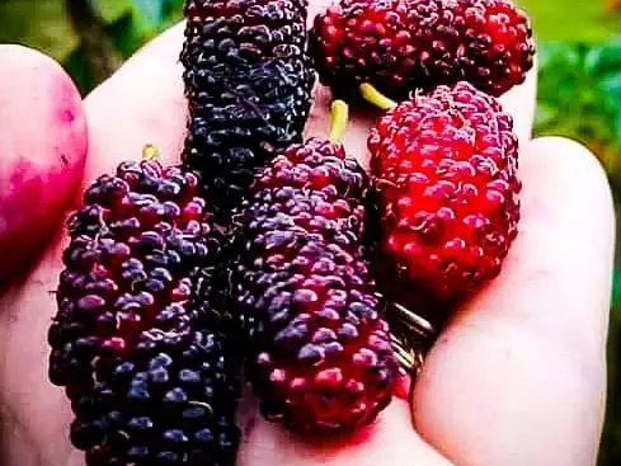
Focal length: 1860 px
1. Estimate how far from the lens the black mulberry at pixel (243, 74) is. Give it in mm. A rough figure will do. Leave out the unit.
208
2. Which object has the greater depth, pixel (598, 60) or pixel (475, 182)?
pixel (598, 60)
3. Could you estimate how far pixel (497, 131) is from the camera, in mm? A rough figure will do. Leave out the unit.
203
